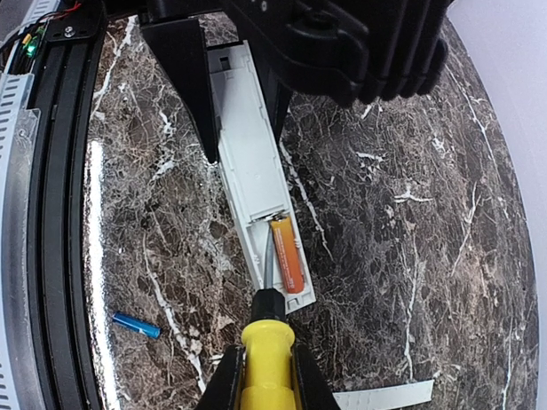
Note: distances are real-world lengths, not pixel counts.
Measured point to point, the spot at [455, 27] and the spot at [328, 361] are 31 inches apart.
The front-to-back separation from the spot at [344, 382] back to the spot at [455, 27] is 12 inches.
From where the picture was taken, the spot at [376, 316] is about 12 inches away.
A straight line from the spot at [376, 316] to the spot at [244, 81] would be 11 inches long.
The depth of the spot at [443, 359] is 13 inches.
The distance from the spot at [443, 359] to the spot at [344, 382] is 6 inches.
The camera sees the spot at [328, 361] at a depth of 11 inches.
